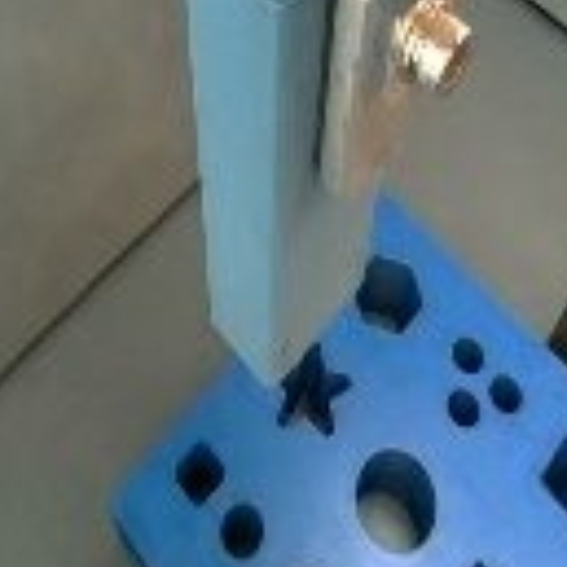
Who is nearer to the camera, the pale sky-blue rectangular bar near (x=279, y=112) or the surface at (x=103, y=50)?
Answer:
pale sky-blue rectangular bar near (x=279, y=112)
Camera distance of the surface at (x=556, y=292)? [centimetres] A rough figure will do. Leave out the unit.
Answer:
49
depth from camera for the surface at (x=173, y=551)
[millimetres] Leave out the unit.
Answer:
354
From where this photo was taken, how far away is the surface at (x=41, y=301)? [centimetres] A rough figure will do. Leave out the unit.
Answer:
45
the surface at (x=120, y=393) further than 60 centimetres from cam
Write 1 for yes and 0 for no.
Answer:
0
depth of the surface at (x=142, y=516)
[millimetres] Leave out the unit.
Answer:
361
